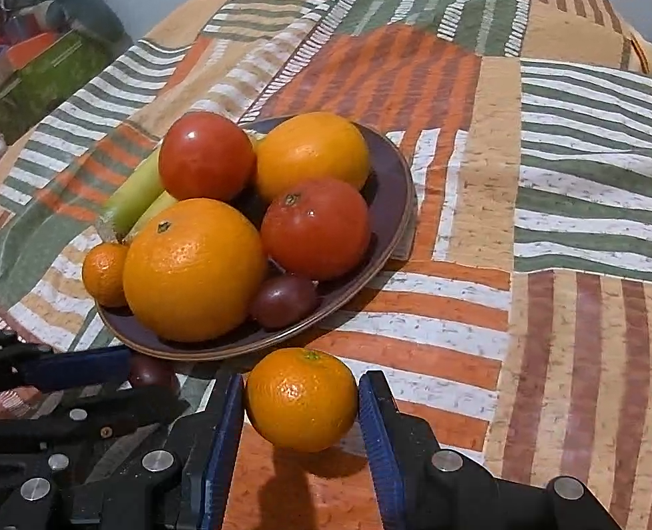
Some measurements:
Tell me how far into the scene the small mandarin seen at column 303, row 399 sits, measured from the camera. -> around 111 millimetres
What depth would a depth sensor at the camera report for point column 620, row 163? -> around 193 millimetres
camera to the plate seen at column 396, row 189 distance pls -> around 214 millimetres
Depth of the bedspread seen at column 576, row 309 from the viewer? -> around 158 millimetres
Need to know if point column 97, row 494 is further from the camera than point column 626, row 144. -> no
